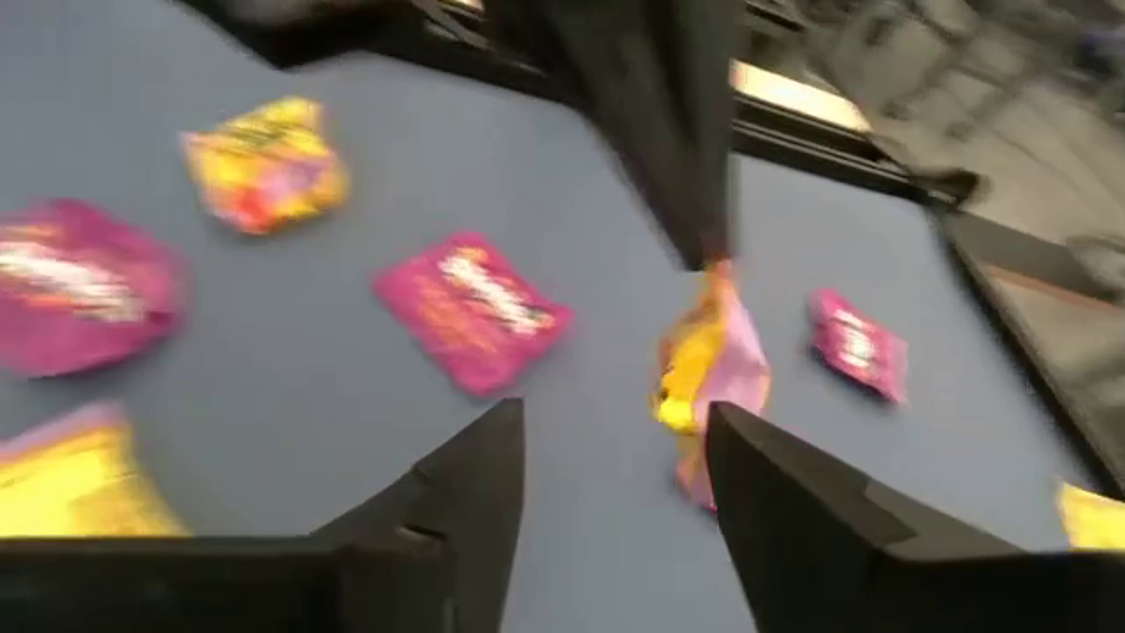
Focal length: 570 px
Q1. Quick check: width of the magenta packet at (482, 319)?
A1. Just about 8.3 centimetres.

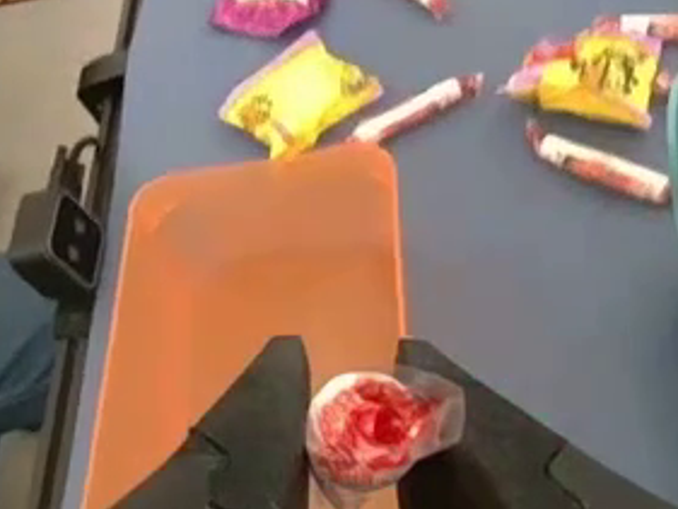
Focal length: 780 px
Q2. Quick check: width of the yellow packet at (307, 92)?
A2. Just about 6.8 centimetres.

